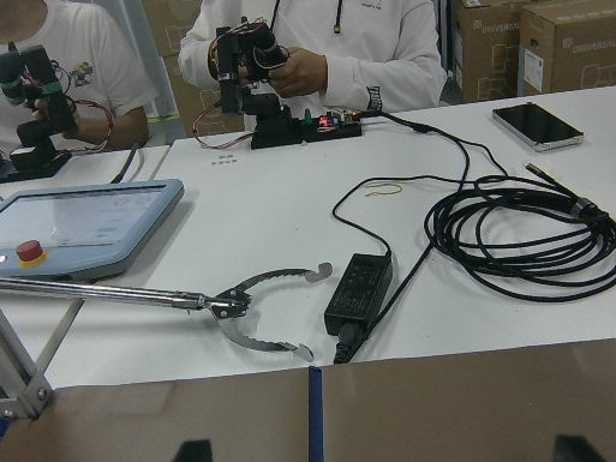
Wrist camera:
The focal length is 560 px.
The spot at (579, 46): how much farther than the spot at (196, 318) in inches? Number only. 65.2
Which is the far one, the spot at (524, 37) or the spot at (333, 336)? spot at (524, 37)
How far back from the lens is the spot at (229, 321) in inches? Number only. 23.6
Tell me the distance from the viewpoint to the spot at (570, 243). Give it in inches. Number only. 24.5
